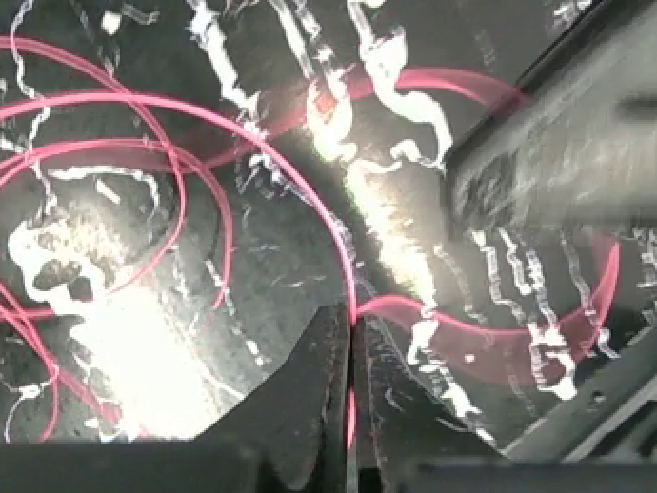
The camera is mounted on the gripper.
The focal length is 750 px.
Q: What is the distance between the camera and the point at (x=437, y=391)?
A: 10 cm from the camera.
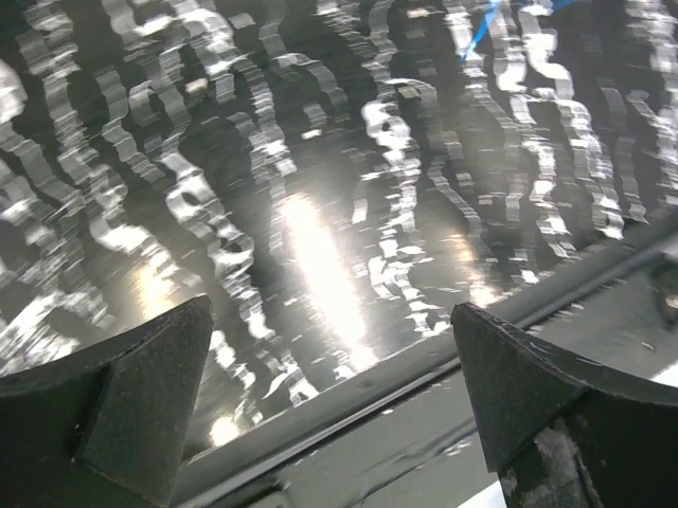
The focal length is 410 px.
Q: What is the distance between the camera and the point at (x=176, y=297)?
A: 31 cm from the camera.
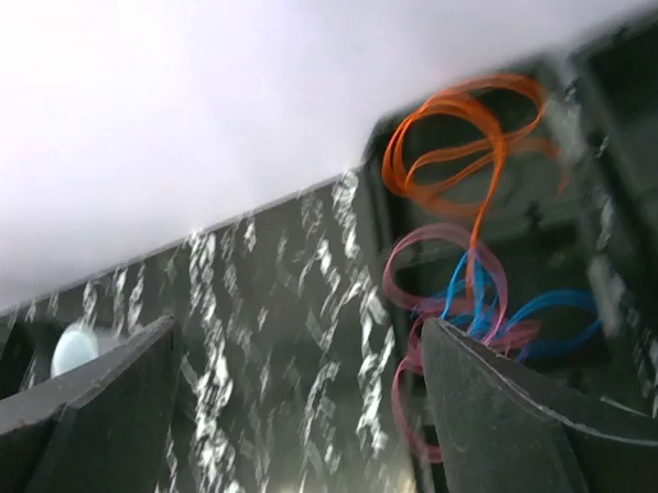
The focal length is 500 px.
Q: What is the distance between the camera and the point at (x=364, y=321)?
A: 50 cm from the camera.
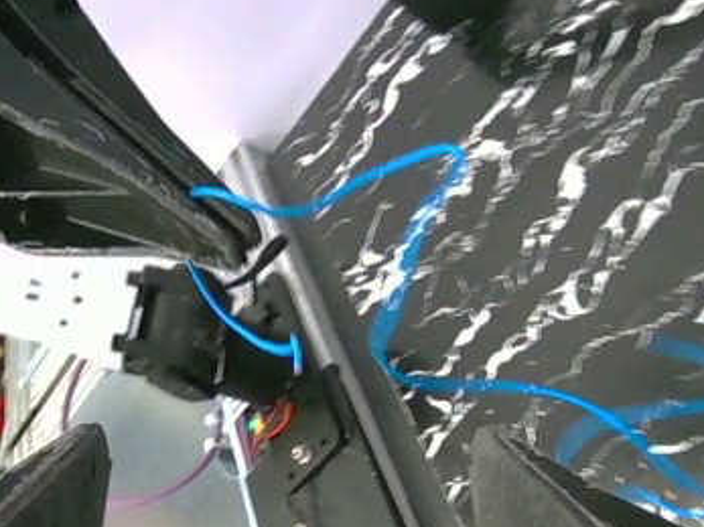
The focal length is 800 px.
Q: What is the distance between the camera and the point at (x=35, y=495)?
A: 10 cm from the camera.
